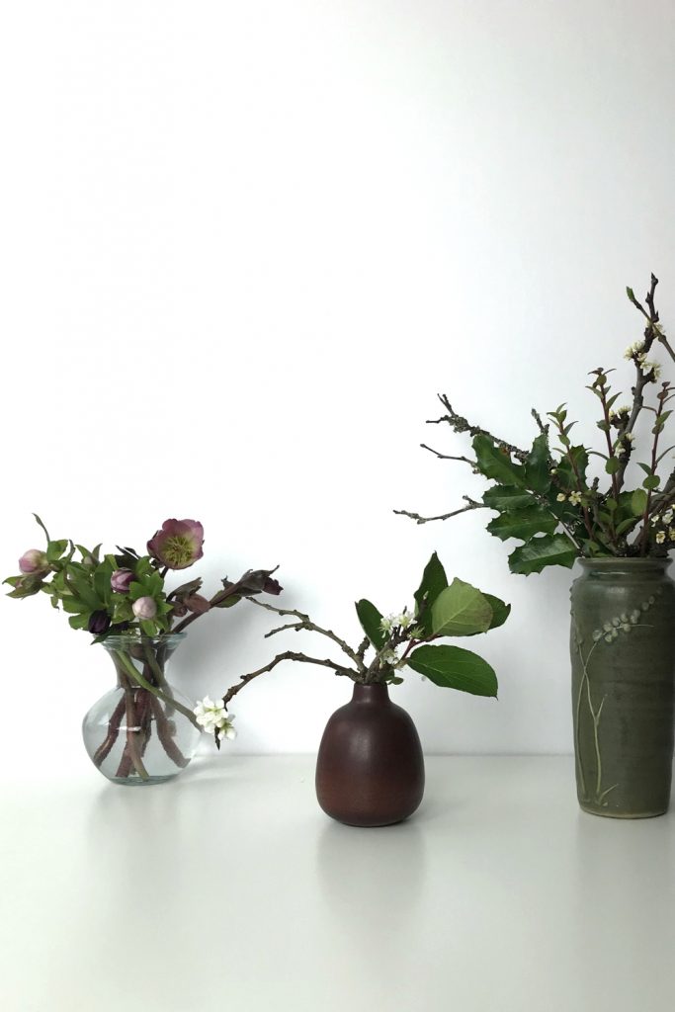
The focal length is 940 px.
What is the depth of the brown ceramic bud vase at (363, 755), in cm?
89.2
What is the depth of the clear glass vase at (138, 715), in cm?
105.0
